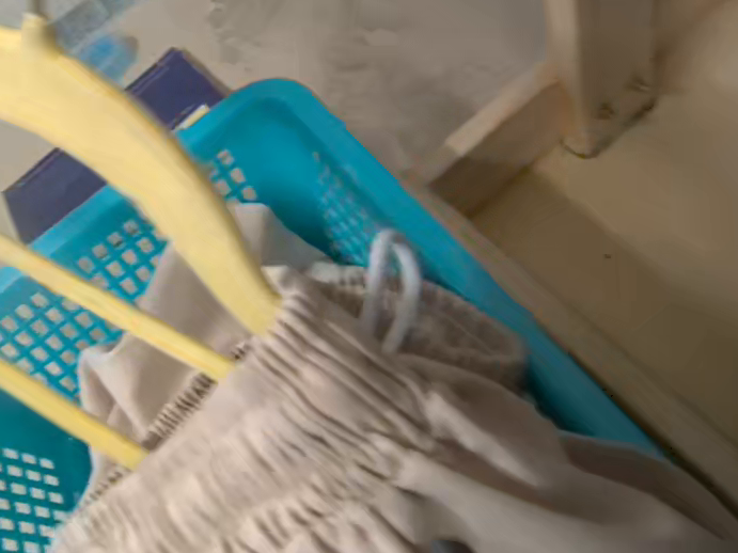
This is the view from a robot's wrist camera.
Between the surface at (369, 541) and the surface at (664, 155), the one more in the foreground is the surface at (369, 541).
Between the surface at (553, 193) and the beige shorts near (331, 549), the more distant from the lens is the surface at (553, 193).
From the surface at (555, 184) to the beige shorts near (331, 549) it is two hundred ninety-five millimetres.
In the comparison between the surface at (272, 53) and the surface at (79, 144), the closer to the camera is the surface at (79, 144).
